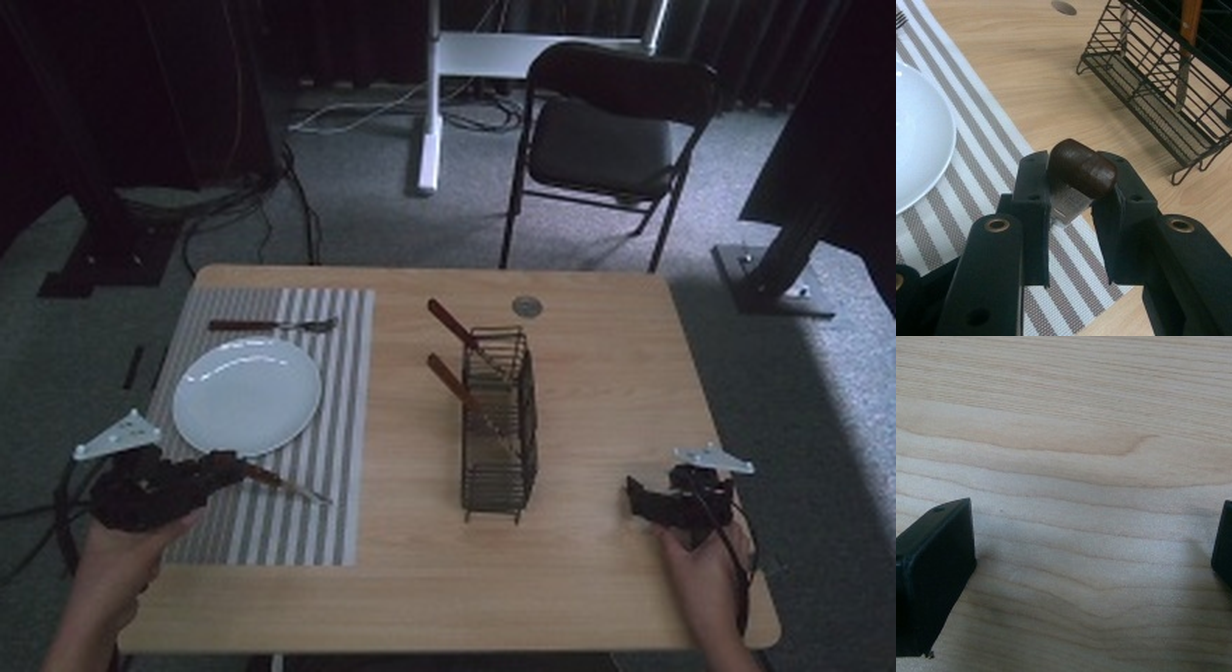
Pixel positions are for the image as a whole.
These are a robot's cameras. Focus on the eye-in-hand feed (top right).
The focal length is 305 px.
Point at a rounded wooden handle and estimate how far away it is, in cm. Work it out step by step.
Pixel: (1084, 168)
Edge pixels: (1052, 153), (1112, 186)
Size in pixels = √((1112 − 1052)² + (186 − 153)²) = 68 px
Physical size ≈ 1.9 cm
Distance from the camera = focal length × physical size / size in pixels = 305 × 1.9 / 68 = 8.5 cm
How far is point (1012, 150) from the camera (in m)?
0.307
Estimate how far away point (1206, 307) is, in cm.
4.9
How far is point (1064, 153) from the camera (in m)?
0.086
